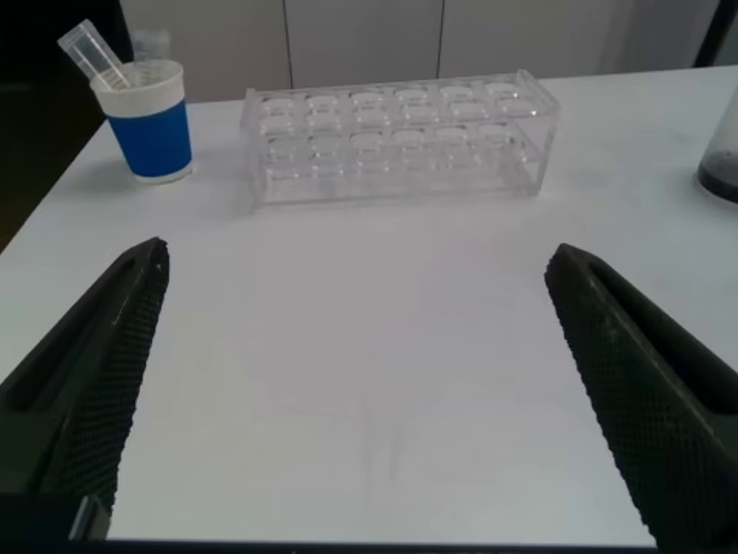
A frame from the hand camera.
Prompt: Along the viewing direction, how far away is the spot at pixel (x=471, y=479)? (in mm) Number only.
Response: 236

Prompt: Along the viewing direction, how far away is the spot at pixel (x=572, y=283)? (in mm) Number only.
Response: 113

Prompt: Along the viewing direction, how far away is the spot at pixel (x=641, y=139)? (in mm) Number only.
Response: 496

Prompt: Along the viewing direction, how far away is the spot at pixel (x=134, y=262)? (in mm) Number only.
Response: 102

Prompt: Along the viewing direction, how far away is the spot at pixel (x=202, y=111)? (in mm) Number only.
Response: 558

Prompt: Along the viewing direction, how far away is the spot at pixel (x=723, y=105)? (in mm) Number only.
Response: 547

